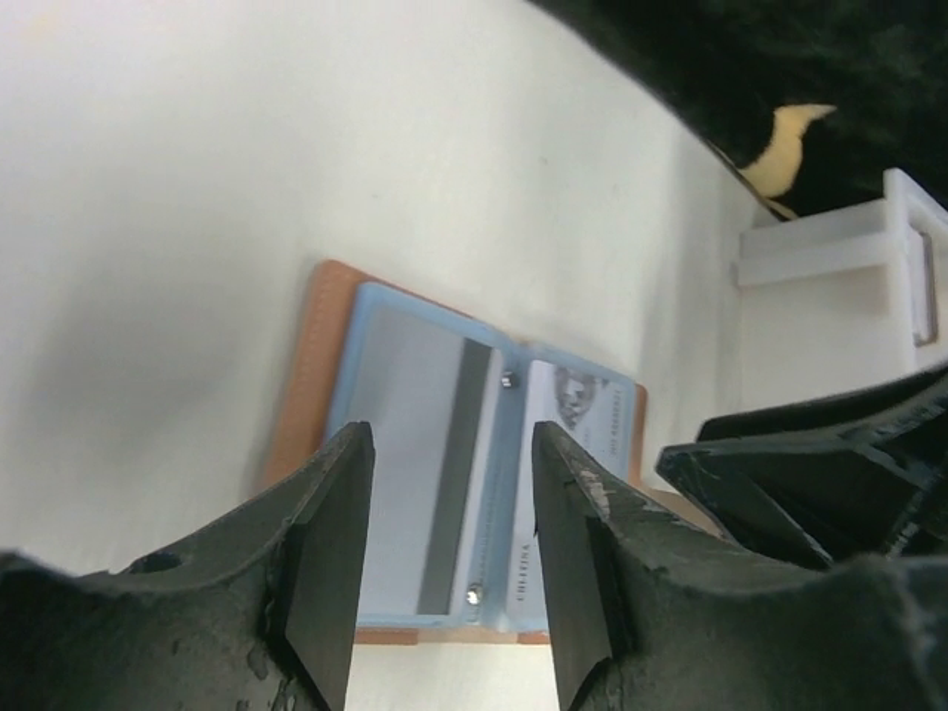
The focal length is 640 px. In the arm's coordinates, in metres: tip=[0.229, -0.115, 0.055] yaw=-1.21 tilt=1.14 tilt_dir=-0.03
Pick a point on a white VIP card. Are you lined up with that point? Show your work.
White VIP card: at (573, 399)
Going straight down, the gripper lands at: (348, 437)
Gap right in the picture ≈ 0.084 m
Gap up in the picture ≈ 0.013 m
Picture right, in the arm's axes = (cos(yaw), sin(yaw)) = (cos(-1.21), sin(-1.21)) = (0.353, -0.936)
Picture up, in the arm's axes = (-sin(yaw), cos(yaw)) = (0.936, 0.353)
Move = gap right × picture right + gap up × picture up = 0.084 × (0.353, -0.936) + 0.013 × (0.936, 0.353) = (0.042, -0.074) m
Goal = tip + move = (0.229, -0.115) + (0.042, -0.074) = (0.271, -0.189) m
Length of the move = √(0.042² + (-0.074)²) = 0.085 m
Lined up (within 0.02 m)? 0.085 ≥ 0.02, so no
